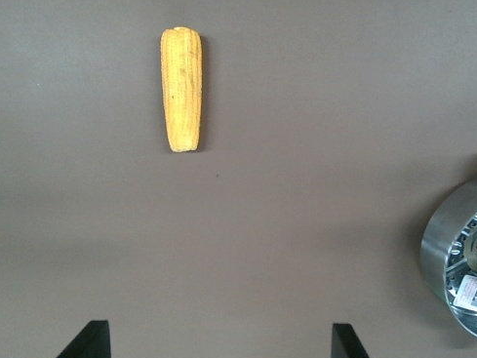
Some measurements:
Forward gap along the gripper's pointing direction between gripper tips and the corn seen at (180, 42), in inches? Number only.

12.9

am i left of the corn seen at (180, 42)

no

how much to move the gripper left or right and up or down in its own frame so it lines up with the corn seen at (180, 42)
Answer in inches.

left: 2.8, then up: 8.3

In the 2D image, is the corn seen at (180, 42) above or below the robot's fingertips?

above

